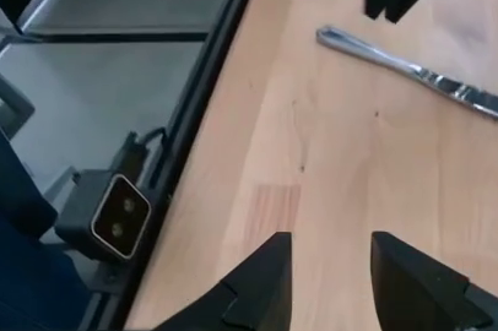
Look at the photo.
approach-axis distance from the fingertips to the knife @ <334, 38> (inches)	11.6
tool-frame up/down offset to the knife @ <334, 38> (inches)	2.1 up
